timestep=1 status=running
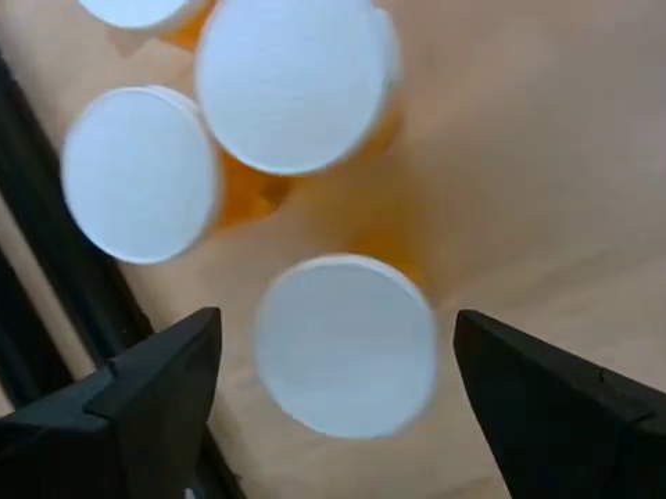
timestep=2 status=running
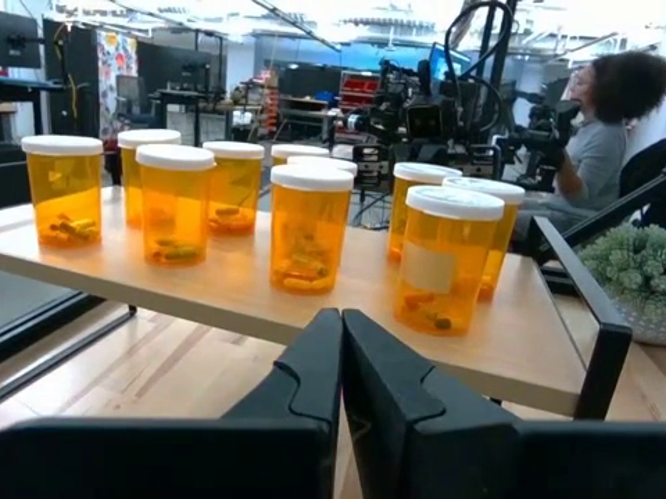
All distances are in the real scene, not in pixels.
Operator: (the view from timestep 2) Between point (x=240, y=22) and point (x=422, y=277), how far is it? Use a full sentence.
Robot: The vector from point (x=422, y=277) to point (x=240, y=22) has a length of 4531mm.
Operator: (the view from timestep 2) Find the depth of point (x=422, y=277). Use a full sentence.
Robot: The camera is separated from point (x=422, y=277) by 216mm.
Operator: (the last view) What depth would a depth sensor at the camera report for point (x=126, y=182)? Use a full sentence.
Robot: Along the camera's viewing axis, point (x=126, y=182) is 319mm out.
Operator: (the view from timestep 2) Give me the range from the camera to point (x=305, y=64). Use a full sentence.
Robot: Seen from the camera, point (x=305, y=64) lies at a depth of 4093mm.
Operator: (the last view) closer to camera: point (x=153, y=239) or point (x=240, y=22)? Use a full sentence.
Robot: Between point (x=153, y=239) and point (x=240, y=22), the lens is nearest to point (x=153, y=239).
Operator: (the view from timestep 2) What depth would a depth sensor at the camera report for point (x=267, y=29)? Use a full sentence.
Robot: Point (x=267, y=29) sits 4082mm from the camera.
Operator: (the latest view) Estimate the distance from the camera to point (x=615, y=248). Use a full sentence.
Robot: The camera sees point (x=615, y=248) at a depth of 580mm.
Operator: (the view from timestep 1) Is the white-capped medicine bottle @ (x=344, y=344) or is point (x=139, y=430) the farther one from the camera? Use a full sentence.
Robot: Seen from the camera, of the white-capped medicine bottle @ (x=344, y=344) and point (x=139, y=430) the further one is the white-capped medicine bottle @ (x=344, y=344).
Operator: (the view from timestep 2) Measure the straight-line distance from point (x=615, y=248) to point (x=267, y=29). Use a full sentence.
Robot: Point (x=615, y=248) and point (x=267, y=29) sit about 4152mm from each other.
